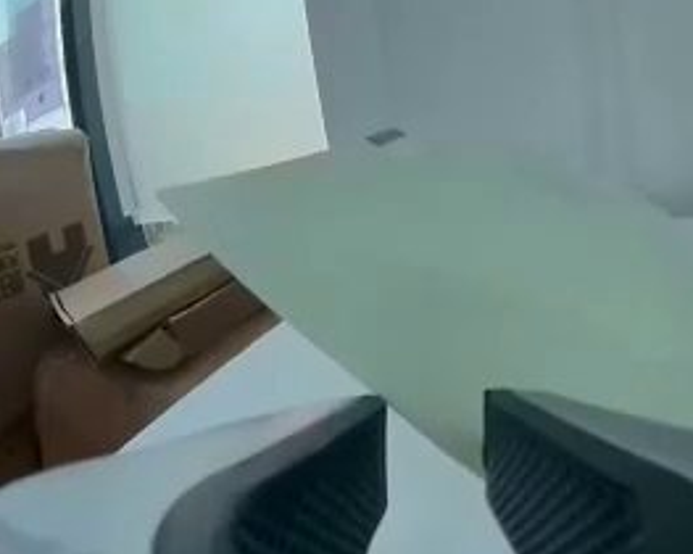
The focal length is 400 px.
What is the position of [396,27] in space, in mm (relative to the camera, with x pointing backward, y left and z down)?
(-425, -53, -307)

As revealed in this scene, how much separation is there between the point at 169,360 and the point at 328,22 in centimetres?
42.7

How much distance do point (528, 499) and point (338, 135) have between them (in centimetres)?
47.3

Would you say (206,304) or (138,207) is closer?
(206,304)

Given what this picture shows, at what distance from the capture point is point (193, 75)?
0.935m

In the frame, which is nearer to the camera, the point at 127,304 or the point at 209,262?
the point at 127,304

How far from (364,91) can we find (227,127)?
1.986 ft

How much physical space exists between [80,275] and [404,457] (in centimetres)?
53.8

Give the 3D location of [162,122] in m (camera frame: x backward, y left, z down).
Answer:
(-1.040, 0.532, -0.409)

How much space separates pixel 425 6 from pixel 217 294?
41.8cm

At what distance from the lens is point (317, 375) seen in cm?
26.9

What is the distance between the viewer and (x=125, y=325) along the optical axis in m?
0.384

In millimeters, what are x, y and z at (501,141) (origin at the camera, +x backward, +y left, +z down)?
(-432, -186, -162)

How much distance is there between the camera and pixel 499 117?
0.423 meters

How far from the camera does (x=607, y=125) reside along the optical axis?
37.4cm

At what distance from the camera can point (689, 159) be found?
0.348 m

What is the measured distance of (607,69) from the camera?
0.349 m

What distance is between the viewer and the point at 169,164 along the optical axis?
42.64 inches

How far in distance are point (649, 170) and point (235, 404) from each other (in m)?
0.489

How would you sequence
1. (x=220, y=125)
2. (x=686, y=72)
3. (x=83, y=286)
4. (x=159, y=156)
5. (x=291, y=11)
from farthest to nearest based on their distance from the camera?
(x=159, y=156)
(x=220, y=125)
(x=291, y=11)
(x=83, y=286)
(x=686, y=72)

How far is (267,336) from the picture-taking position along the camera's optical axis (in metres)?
0.336

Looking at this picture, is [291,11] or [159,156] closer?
[291,11]

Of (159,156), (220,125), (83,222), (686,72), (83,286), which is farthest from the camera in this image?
(159,156)
